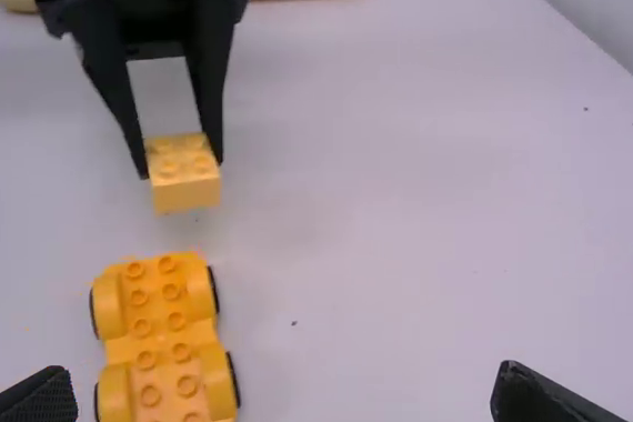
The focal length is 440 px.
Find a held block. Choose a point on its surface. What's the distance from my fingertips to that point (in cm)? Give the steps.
Where the fingertips would meet: at (282, 389), depth: about 9.5 cm
Held block: at (184, 186), depth: about 19.7 cm
Forward = object depth - fingertip depth = 19.7 - 9.5 = 10.2 cm
Right of the fingertips: about -4.3 cm
Down from the fingertips: about -5.4 cm
Distance = sqrt(forward^2 + right^2 + down^2) = sqrt(10.2^2 + (-4.3)^2 + (-5.4)^2) = 12.3 cm
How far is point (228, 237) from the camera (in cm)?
26.6
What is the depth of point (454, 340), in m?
0.24
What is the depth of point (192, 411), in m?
0.18
